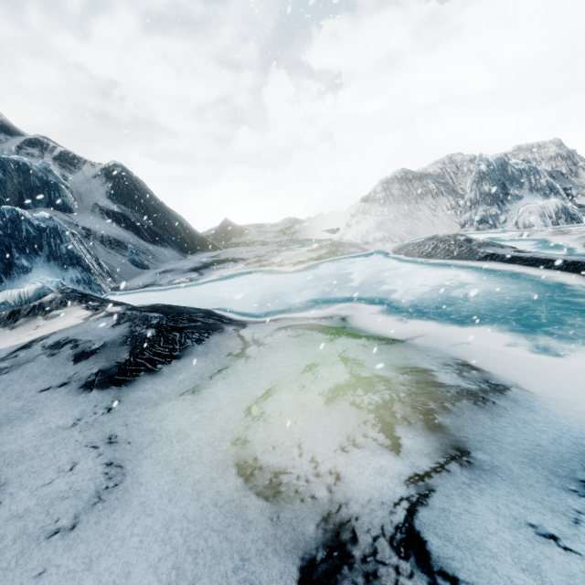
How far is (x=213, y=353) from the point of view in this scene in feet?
20.7

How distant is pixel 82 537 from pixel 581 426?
512 centimetres

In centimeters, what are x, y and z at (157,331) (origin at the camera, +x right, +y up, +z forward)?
(-308, -89, 669)

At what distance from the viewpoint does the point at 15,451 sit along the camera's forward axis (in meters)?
3.82

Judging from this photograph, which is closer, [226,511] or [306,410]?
[226,511]

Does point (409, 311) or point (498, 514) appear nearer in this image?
point (498, 514)

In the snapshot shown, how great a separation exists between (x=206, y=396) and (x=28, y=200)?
26967 mm

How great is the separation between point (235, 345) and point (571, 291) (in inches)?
332

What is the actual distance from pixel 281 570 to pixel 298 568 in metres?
0.12

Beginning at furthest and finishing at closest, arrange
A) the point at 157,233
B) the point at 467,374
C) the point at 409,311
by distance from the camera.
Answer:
1. the point at 157,233
2. the point at 409,311
3. the point at 467,374

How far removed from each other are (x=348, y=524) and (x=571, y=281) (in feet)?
30.1

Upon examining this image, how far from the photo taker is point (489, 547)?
1949mm

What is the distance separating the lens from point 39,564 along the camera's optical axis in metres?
2.46

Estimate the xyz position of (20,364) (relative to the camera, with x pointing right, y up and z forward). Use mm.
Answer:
(-5781, -1526, 6219)

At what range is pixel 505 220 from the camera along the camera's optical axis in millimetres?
18734

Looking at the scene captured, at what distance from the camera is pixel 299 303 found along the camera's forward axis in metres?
10.1

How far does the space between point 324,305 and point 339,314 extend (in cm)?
142

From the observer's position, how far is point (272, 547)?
2242 mm

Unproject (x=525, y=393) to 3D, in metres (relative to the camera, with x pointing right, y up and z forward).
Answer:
(3.03, -1.32, 3.81)

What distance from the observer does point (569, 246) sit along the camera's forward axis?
1155 cm

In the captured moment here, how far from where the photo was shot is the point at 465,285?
30.9 ft

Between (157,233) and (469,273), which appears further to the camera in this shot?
(157,233)

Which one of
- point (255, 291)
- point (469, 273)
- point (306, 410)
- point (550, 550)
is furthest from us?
point (255, 291)
